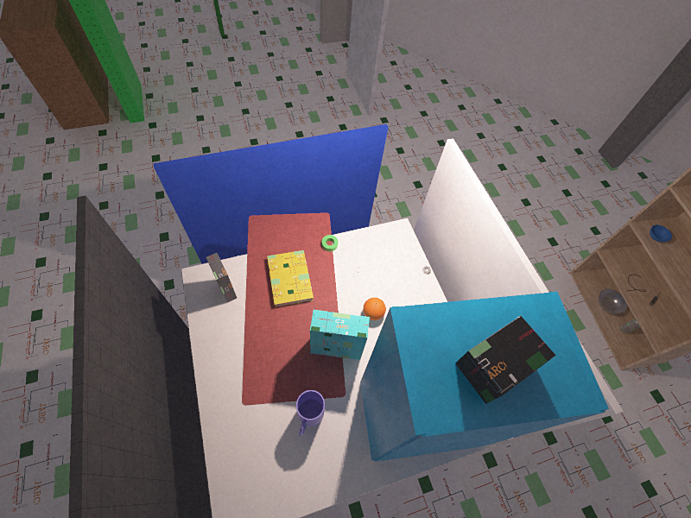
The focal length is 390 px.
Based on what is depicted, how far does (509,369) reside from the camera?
602 millimetres

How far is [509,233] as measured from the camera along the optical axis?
1.057m

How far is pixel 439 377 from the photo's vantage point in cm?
65.7

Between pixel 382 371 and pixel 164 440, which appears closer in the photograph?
pixel 382 371

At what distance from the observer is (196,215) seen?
1.626 m

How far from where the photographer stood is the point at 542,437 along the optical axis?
1987 mm

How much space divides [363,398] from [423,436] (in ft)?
1.892

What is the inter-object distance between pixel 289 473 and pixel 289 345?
35.5cm

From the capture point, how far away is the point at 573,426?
2022mm

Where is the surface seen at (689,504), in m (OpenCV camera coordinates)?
(1.638, 1.170, 1.875)

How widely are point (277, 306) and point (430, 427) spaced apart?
78.5cm

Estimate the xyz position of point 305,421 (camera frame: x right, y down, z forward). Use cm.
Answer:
(-10.6, 43.1, 104.3)

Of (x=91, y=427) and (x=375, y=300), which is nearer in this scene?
(x=91, y=427)

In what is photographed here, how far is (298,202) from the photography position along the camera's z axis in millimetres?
1757

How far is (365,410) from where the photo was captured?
1.130m

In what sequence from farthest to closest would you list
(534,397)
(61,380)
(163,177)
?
(61,380), (163,177), (534,397)

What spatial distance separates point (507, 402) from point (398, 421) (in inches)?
7.66
